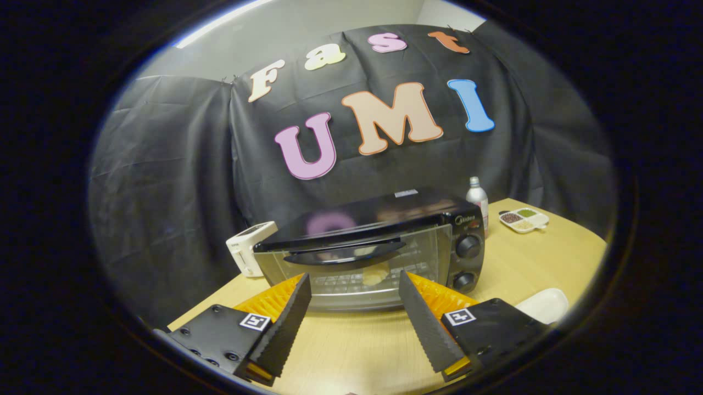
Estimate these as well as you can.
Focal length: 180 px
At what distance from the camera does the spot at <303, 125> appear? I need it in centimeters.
71.6
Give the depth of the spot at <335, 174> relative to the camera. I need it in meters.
0.739
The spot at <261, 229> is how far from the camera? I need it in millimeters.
548
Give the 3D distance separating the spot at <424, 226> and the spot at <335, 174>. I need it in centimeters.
58.6
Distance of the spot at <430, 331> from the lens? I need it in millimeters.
63
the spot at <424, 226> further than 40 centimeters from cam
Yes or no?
No.
